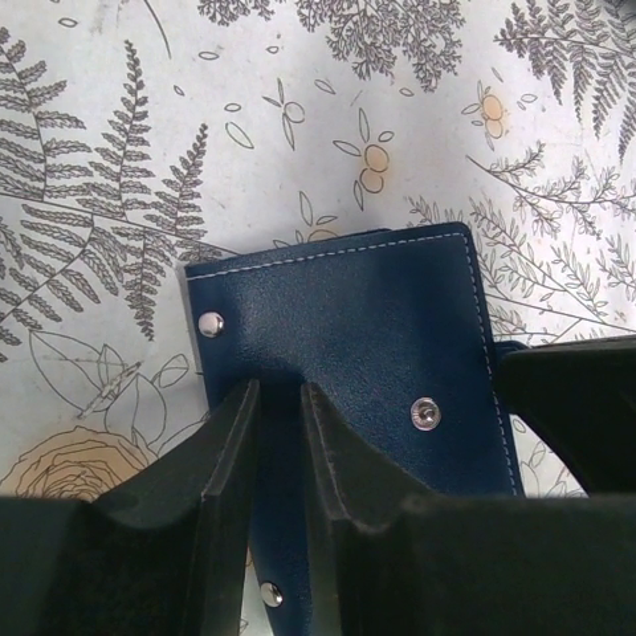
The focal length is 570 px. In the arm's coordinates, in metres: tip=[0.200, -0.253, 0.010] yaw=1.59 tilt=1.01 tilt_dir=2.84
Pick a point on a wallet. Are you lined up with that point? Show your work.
Wallet: at (350, 312)
Going straight down, the gripper lands at: (278, 395)
Gap right in the picture ≈ 0.018 m
Gap up in the picture ≈ 0.022 m
Picture right, in the arm's axes = (cos(yaw), sin(yaw)) = (cos(1.59), sin(1.59)) = (-0.019, 1.000)
Picture up, in the arm's axes = (-sin(yaw), cos(yaw)) = (-1.000, -0.019)
Move = gap right × picture right + gap up × picture up = 0.018 × (-0.019, 1.000) + 0.022 × (-1.000, -0.019) = (-0.022, 0.018) m
Goal = tip + move = (0.200, -0.253) + (-0.022, 0.018) = (0.178, -0.235) m
Distance to move = √((-0.022)² + 0.018²) = 0.028 m
Lined up (within 0.02 m)? 0.028 ≥ 0.02, so no
